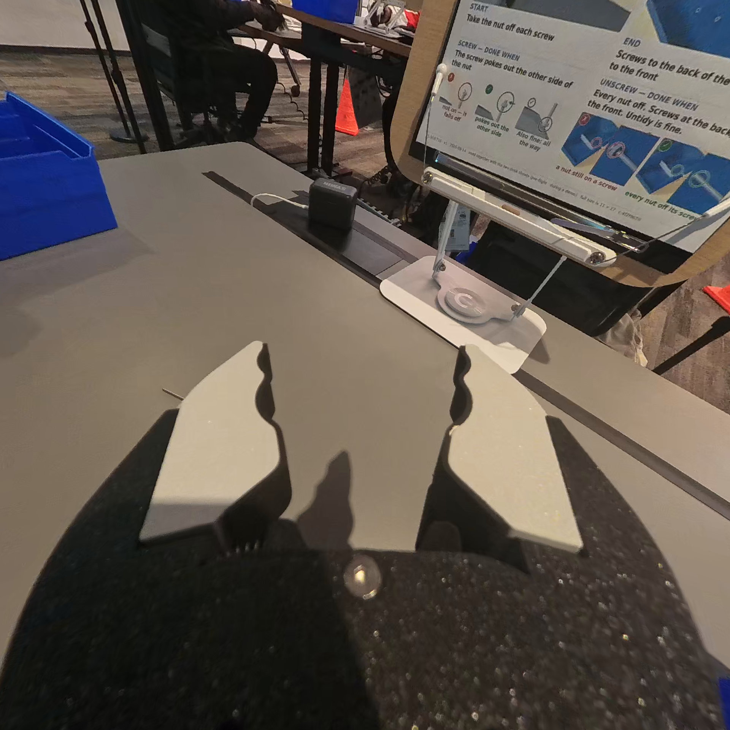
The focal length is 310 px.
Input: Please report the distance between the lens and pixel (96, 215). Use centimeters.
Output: 40.9 cm
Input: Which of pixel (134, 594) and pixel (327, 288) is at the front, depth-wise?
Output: Pixel (134, 594)
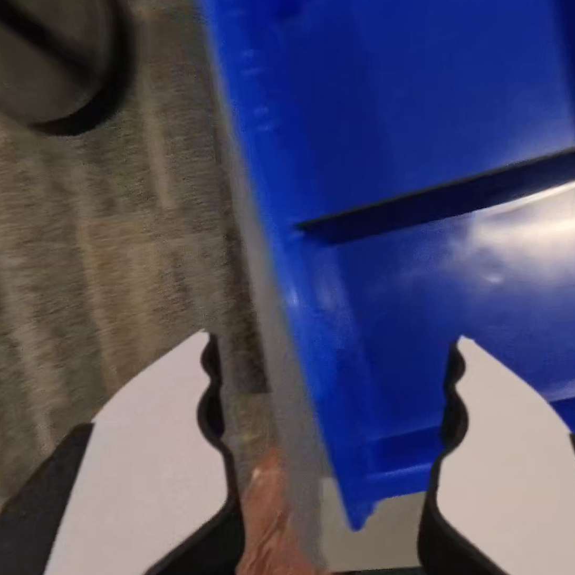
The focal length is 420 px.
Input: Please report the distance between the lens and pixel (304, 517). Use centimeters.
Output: 27.3 cm
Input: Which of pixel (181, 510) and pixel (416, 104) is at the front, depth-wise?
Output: Pixel (181, 510)
